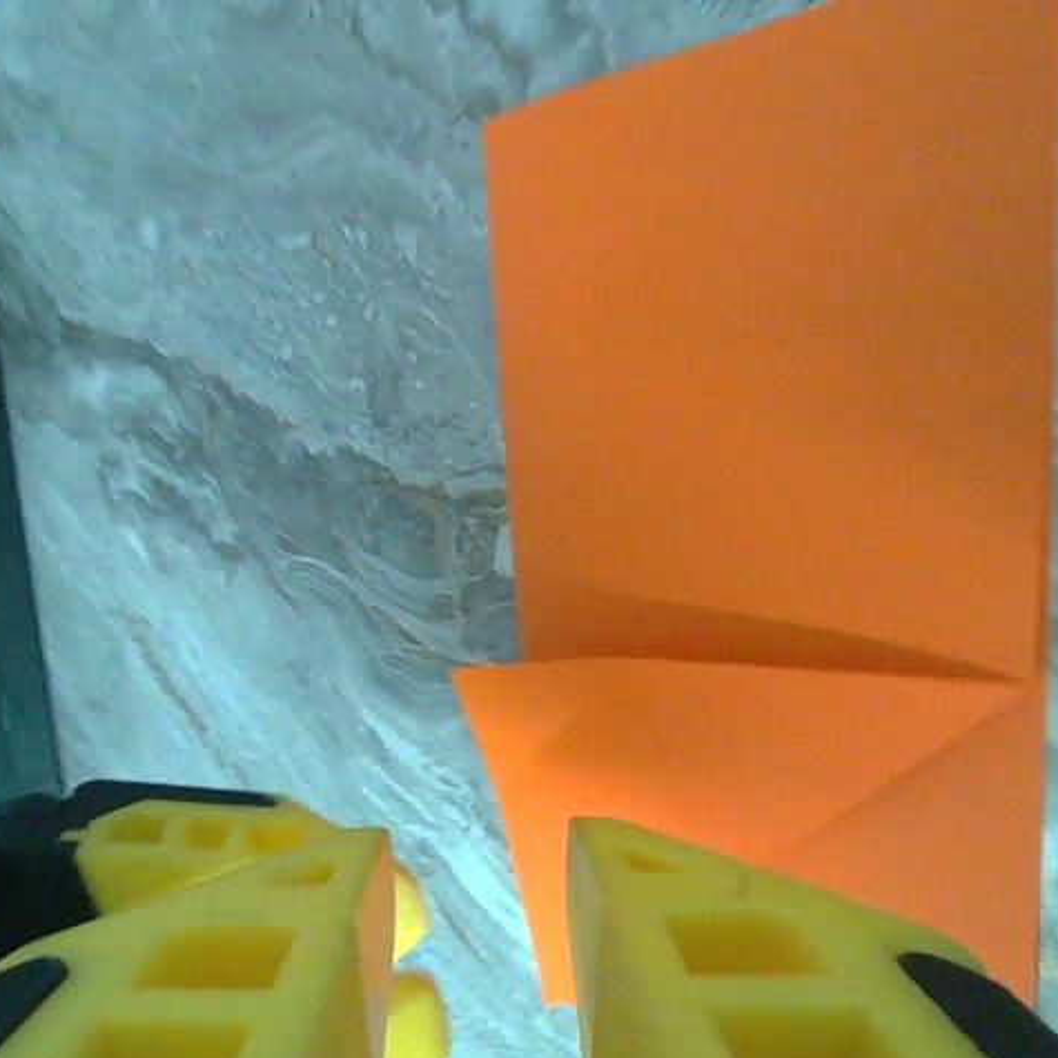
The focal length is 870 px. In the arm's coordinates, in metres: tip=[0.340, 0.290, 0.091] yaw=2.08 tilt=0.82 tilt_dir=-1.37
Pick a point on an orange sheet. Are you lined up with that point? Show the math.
Orange sheet: at (774, 243)
Spot straight below the gripper: (811, 667)
Error right in the picture ≈ -0.010 m
Error up in the picture ≈ 0.070 m
Picture right, in the arm's axes = (cos(yaw), sin(yaw)) = (cos(2.08), sin(2.08)) = (-0.487, 0.873)
Picture up, in the arm's axes = (-sin(yaw), cos(yaw)) = (-0.873, -0.487)
Move = error right × picture right + error up × picture up = -0.010 × (-0.487, 0.873) + 0.070 × (-0.873, -0.487) = (-0.056, -0.043) m
New position = tip + move = (0.340, 0.290) + (-0.056, -0.043) = (0.284, 0.247) m
Distance to move = √((-0.056)² + (-0.043)²) = 0.071 m
Lined up (within 0.02 m)? 0.071 ≥ 0.02, so no
